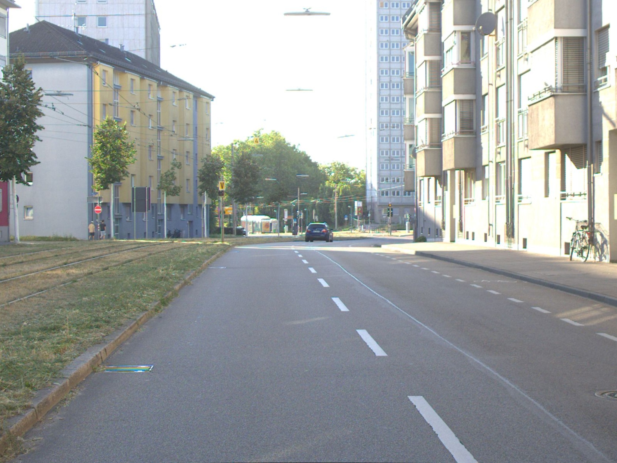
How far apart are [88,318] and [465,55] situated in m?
38.5

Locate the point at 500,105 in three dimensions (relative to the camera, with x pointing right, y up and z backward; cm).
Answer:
(712, 463, -4905)

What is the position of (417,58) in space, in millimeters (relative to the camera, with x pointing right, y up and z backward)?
(6481, 10153, -78193)

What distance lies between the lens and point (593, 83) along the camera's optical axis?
33649 mm

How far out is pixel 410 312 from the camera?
1911 cm

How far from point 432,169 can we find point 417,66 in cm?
1555

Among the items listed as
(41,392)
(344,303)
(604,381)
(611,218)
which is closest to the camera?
(41,392)

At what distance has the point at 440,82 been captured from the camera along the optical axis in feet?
207

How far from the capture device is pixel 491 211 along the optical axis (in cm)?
5169

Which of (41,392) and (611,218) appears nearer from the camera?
(41,392)

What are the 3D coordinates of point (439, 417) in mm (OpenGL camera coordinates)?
(938, -1318, -9452)

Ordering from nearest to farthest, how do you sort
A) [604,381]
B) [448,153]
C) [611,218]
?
1. [604,381]
2. [611,218]
3. [448,153]

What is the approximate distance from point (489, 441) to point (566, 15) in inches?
1043

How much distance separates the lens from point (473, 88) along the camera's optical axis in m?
52.5

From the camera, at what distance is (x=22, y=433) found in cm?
840

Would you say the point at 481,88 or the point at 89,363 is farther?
the point at 481,88

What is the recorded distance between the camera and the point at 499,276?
95.5ft

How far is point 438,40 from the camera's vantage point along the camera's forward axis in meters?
62.9

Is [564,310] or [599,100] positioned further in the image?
[599,100]

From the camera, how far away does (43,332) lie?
14.6 metres

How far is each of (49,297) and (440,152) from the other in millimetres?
42746

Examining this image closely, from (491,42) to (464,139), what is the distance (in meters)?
3.95

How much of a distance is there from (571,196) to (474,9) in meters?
17.3
